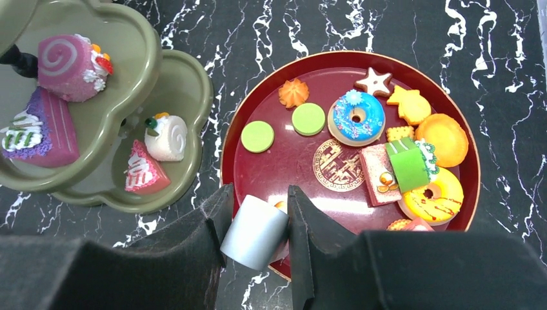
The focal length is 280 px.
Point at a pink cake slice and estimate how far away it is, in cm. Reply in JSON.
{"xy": [147, 180], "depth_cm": 35.1}
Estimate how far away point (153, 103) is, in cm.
42.0
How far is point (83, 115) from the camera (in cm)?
27.9
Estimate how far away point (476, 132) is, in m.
0.345
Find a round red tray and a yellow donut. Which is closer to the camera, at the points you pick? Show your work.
Round red tray: pixel (306, 161), depth ≈ 36.5 cm
Yellow donut: pixel (437, 209), depth ≈ 29.8 cm
Comparison: 29.8 < 36.5
Closer: yellow donut
